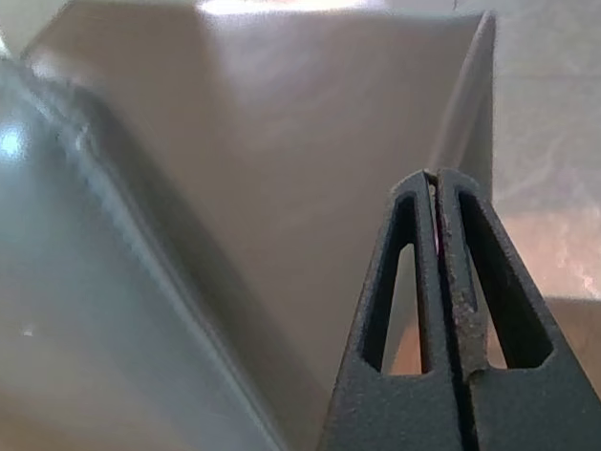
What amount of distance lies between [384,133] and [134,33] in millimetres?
268

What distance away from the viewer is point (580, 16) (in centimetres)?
146.6

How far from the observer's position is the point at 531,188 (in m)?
1.117

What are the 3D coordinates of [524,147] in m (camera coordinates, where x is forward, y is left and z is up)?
(1.192, -0.450, 0.155)

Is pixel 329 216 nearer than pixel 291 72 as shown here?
Yes

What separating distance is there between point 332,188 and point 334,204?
1.4 centimetres

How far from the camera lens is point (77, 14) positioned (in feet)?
1.965

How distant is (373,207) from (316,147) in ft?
0.223

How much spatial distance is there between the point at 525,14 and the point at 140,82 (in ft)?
4.275

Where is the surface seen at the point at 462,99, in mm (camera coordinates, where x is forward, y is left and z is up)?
(421, -114, 88)

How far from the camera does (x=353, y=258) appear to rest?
1.132 ft

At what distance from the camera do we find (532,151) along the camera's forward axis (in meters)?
1.179

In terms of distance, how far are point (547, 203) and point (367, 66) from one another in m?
0.744

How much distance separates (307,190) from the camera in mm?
386

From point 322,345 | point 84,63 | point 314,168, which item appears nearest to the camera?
point 322,345

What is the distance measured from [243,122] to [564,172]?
875 mm

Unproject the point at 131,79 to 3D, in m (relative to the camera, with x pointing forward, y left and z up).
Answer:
(0.508, 0.131, 0.115)

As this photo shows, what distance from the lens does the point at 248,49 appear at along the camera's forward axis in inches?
19.91

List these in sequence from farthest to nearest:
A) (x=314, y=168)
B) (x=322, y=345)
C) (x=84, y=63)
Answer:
1. (x=84, y=63)
2. (x=314, y=168)
3. (x=322, y=345)

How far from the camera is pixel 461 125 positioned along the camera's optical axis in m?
0.408

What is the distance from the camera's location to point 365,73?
458 millimetres
